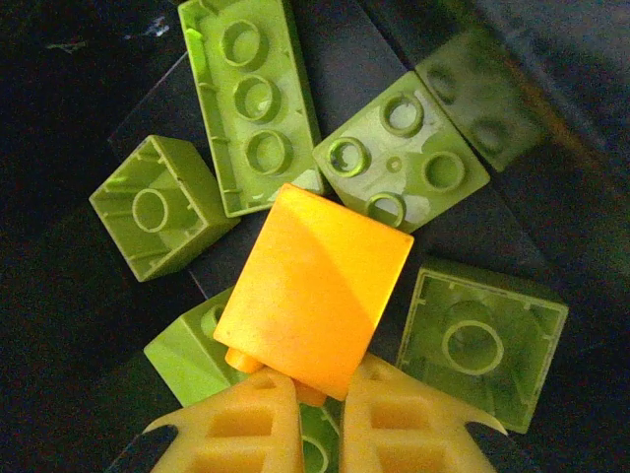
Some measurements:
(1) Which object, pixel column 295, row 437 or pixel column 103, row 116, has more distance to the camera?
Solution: Pixel column 103, row 116.
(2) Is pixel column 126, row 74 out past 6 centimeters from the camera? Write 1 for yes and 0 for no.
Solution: 1
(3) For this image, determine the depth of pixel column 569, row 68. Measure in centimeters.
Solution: 3.3 centimeters.
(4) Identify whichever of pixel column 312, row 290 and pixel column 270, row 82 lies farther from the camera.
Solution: Pixel column 270, row 82.
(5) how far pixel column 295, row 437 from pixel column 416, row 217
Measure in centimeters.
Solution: 5.5 centimeters.
